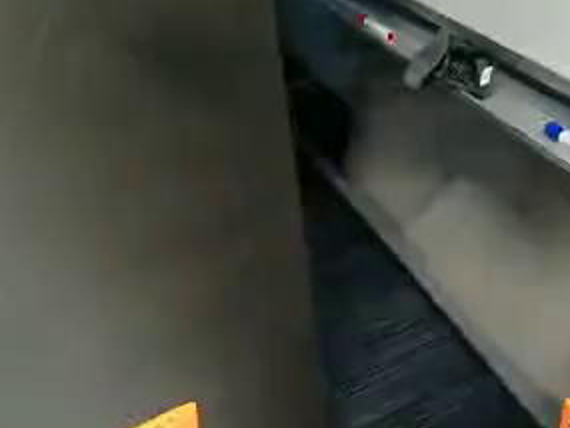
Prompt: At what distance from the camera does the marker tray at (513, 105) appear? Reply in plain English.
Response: By my estimate, the marker tray at (513, 105) is 69.4 cm from the camera.

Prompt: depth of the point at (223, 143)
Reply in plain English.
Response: From the lens, the point at (223, 143) is about 45.6 cm away.

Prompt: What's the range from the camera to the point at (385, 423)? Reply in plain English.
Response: From the viewpoint of this photo, the point at (385, 423) is 100.2 cm away.

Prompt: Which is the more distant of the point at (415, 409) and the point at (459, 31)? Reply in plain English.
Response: Of the point at (415, 409) and the point at (459, 31), the one sitting further away is the point at (415, 409).

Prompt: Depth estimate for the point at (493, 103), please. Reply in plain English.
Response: Looking through the camera, the point at (493, 103) is about 72.1 cm away.

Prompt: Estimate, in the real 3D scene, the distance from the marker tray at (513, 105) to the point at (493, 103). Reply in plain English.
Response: Going straight from the marker tray at (513, 105) to the point at (493, 103) covers 3.4 cm.

